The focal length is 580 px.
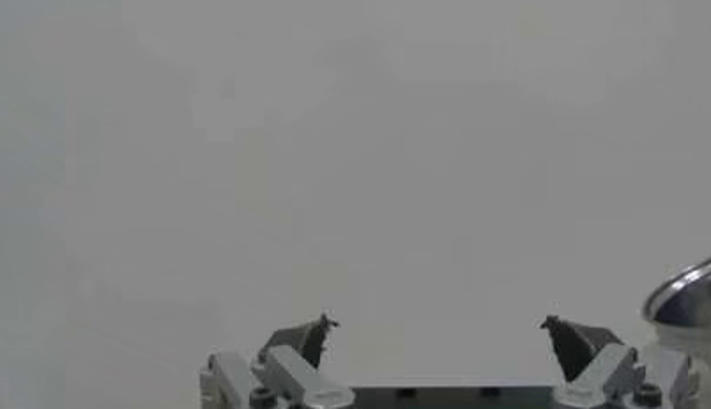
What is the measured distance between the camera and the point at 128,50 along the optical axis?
667 millimetres

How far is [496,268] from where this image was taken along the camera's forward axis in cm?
65.8

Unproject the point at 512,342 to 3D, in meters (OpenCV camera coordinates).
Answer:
(0.182, 0.160, 0.663)

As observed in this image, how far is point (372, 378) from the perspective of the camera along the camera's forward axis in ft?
2.21

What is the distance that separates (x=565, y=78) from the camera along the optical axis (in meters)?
0.62

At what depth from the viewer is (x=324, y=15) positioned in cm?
65.2

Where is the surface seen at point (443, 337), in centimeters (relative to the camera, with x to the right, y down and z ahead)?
(10.3, 15.3, 67.1)

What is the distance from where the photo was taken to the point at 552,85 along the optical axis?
0.63 metres

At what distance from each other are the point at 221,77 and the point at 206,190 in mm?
128

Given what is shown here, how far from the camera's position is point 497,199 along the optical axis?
25.59 inches

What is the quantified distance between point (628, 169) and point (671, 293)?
0.611 ft

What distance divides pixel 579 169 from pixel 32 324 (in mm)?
644

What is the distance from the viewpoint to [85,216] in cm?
68.4

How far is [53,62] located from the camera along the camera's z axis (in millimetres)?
673

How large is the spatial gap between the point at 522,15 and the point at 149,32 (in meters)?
0.41

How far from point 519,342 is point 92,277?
1.617 ft

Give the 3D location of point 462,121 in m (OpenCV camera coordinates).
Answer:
(0.122, -0.094, 0.648)

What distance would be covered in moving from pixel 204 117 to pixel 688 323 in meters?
0.53
